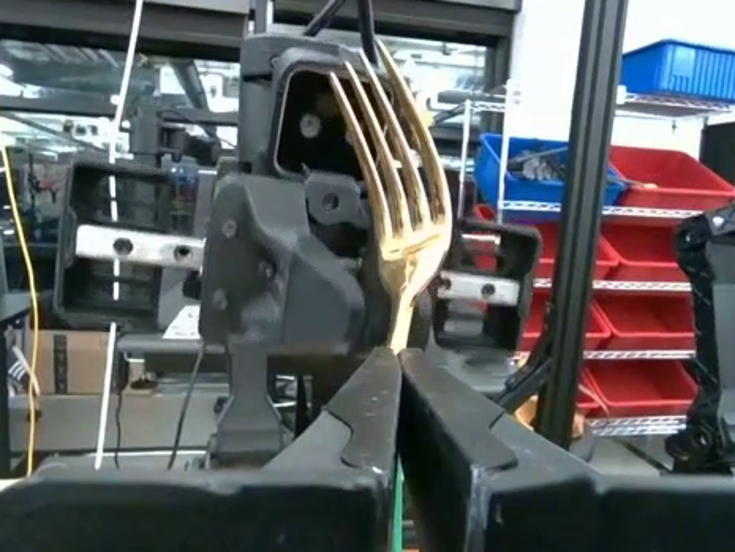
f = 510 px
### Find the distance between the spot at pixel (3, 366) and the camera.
185.6 centimetres.

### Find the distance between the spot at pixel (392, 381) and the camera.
8.4 centimetres.

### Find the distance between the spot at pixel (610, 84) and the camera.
55.5 centimetres.

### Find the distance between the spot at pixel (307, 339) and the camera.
13.1 centimetres.

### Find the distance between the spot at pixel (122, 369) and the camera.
90.2 centimetres.

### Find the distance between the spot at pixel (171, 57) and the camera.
305.2 centimetres.

